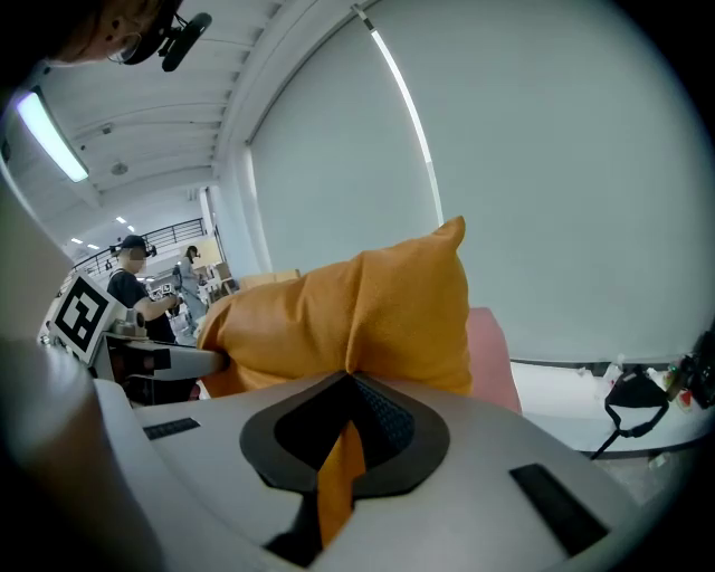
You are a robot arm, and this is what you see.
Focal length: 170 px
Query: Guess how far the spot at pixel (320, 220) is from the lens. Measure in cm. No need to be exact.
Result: 113
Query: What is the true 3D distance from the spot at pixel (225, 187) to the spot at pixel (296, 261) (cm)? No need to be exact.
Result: 174
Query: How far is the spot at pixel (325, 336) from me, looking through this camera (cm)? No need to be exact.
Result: 11
